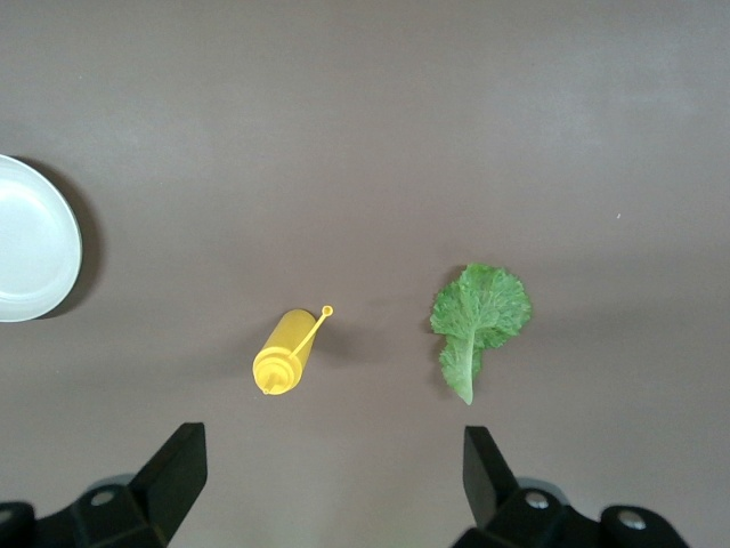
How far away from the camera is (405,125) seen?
51.3 centimetres

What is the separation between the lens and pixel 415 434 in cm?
59.5

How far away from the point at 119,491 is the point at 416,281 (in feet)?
1.518

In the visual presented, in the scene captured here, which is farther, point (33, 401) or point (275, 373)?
point (33, 401)

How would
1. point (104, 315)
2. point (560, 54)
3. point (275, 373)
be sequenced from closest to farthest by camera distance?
point (275, 373)
point (560, 54)
point (104, 315)

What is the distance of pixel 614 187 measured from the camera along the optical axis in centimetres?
53.1

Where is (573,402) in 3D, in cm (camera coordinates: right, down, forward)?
(27.5, 16.9, 58.8)

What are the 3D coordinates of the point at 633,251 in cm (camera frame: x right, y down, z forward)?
(33.2, -3.0, 54.8)

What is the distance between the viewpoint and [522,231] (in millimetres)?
541

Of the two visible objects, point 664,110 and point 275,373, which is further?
point 664,110

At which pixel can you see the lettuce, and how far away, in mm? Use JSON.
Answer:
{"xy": [479, 321], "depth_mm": 539}

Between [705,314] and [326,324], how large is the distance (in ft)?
1.605

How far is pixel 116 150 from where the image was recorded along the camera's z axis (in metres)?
0.515

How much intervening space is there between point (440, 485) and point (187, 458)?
21.86 inches

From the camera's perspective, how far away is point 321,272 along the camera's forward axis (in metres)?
0.548

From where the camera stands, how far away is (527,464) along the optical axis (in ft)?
1.989

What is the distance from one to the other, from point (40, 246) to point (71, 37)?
0.243 metres

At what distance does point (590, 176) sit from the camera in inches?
20.79
